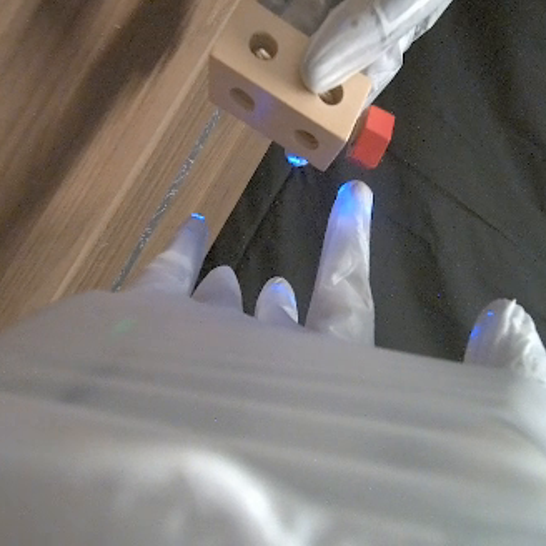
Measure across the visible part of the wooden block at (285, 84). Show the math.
Actual span ≈ 5.9 cm
Opposite edges: (216, 41), (353, 127)
Apparent span = √((353 − 216)² + (127 − 41)²) = 162 px
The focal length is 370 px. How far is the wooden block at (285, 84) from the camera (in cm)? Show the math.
Distance from the camera = focal length × actual span ÷ apparent span = 370 × 5.9 ÷ 162 = 13.5 cm
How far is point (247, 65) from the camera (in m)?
0.139
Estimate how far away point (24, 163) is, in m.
0.188
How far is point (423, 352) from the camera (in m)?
0.633
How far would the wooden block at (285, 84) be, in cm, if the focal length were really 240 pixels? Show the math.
Distance from the camera = focal length × actual span ÷ apparent span = 240 × 5.9 ÷ 162 = 8.7 cm
